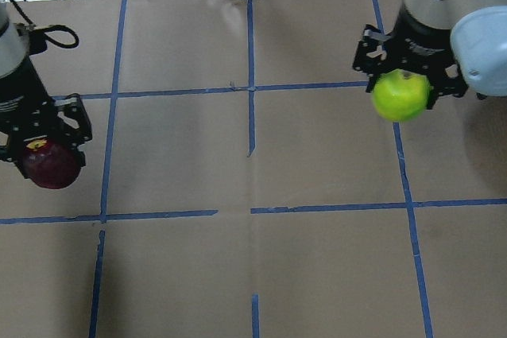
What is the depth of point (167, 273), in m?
0.848
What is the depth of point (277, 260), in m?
0.844
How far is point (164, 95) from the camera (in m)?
0.987
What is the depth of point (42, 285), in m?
0.853
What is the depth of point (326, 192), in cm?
89.3
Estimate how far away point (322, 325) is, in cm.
80.2
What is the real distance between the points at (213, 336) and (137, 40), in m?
0.580
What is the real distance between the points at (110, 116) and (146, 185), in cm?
16.1
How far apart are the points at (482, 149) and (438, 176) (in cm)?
8.8
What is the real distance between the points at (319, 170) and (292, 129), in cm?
9.2
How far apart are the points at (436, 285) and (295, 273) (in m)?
0.209
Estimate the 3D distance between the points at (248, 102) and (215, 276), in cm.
32.6
